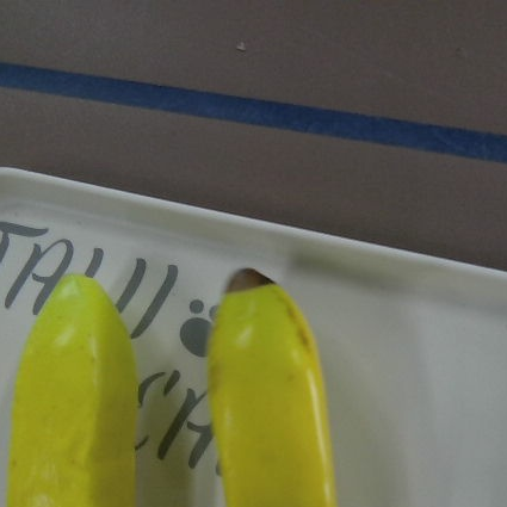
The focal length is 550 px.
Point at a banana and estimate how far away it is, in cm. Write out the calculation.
Position in the image: (266, 387)
Edges: (214, 429), (327, 416)
Size in pixels = sqrt((327 - 214)**2 + (429 - 416)**2) = 114 px
Actual size ~ 3.2 cm
Distance = focal length * actual size / size in pixels = 550 * 3.2 / 114 = 15.4 cm
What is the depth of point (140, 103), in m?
0.208
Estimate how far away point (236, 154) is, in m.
0.200
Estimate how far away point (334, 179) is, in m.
0.195
